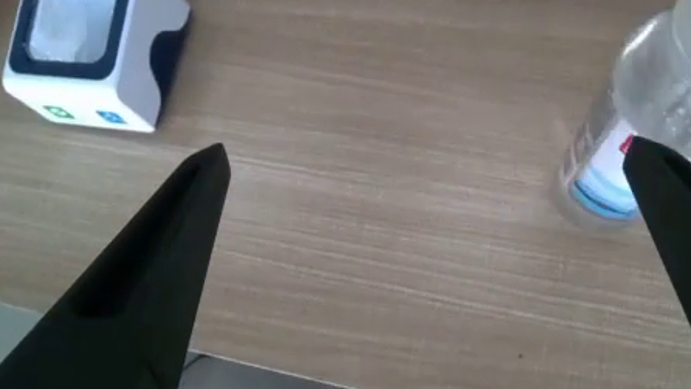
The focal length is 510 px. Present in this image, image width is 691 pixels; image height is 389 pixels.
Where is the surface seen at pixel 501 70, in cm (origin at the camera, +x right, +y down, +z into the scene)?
(11.4, -9.0, 36.0)

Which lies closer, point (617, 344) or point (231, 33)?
point (617, 344)

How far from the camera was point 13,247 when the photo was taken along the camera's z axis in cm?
38.9

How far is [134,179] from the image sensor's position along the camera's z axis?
1.271ft

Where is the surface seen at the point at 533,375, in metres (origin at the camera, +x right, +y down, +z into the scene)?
(0.117, 0.112, 0.307)

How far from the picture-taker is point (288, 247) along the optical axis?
0.351 metres

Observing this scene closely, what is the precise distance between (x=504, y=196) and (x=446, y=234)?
4.7 cm

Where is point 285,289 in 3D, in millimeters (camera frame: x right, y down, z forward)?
(-39, 63, 344)

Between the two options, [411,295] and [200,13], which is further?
[200,13]

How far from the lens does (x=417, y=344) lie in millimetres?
321

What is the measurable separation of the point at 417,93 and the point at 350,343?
0.592 ft

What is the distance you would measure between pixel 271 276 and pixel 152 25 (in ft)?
0.672

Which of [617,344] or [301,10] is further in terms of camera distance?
[301,10]

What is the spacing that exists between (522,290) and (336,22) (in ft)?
0.803

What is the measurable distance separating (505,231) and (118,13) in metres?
0.304

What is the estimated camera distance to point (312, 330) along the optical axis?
1.098ft

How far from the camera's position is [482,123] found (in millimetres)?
350

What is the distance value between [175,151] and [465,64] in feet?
0.739

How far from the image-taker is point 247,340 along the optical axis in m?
0.341

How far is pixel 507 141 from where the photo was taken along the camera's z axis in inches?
13.52

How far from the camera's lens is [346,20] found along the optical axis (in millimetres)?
397
